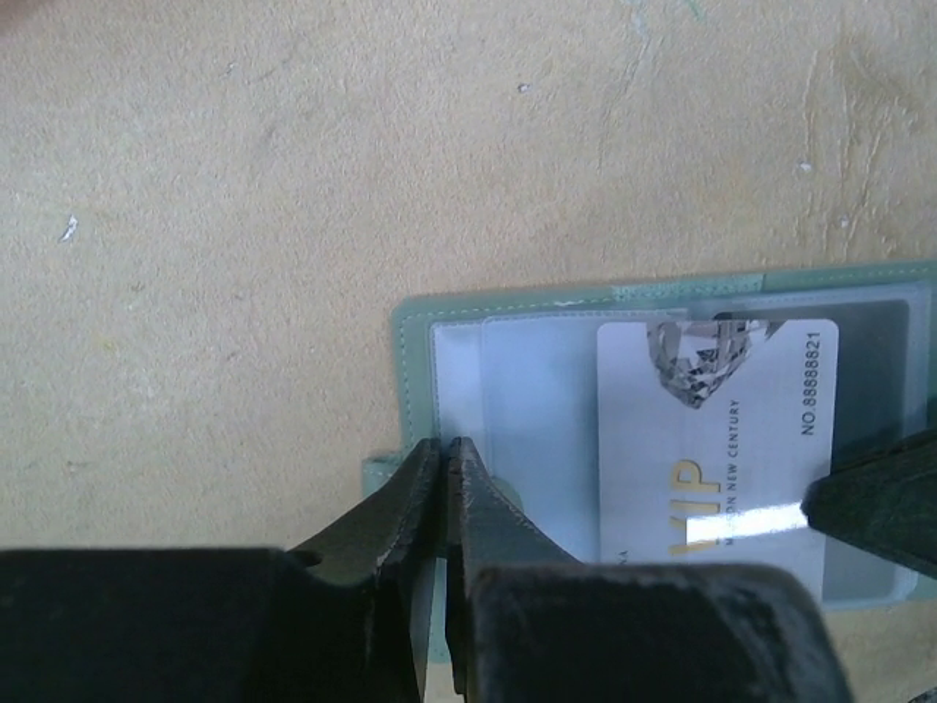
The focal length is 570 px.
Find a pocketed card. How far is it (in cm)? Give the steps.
Pixel: (718, 406)
Edges: (599, 458), (829, 458)
Span in the image = 829 - 599 = 230 px
Actual span ≈ 5.6 cm
Distance from the camera = focal length × actual span / span in the image = 570 × 5.6 / 230 = 13.9 cm
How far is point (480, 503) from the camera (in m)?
0.097
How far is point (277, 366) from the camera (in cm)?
14.8
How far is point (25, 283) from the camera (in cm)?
13.8
